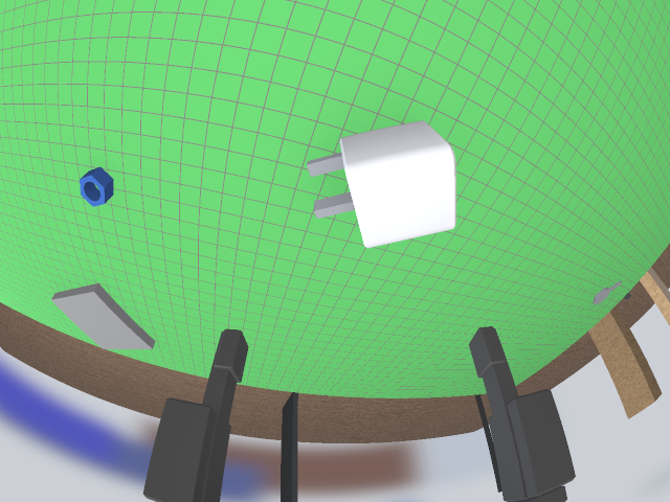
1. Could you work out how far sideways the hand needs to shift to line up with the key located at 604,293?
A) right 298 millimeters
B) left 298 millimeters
A
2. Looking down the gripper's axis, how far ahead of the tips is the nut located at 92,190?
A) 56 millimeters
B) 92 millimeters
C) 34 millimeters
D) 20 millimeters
A
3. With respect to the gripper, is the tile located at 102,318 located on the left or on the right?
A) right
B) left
B
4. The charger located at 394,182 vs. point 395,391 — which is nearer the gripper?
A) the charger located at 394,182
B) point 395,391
A
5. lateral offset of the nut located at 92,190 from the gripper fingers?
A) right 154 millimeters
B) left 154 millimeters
B
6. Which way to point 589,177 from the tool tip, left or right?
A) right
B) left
A
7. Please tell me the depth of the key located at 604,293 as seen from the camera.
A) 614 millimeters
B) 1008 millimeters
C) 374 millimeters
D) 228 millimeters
D
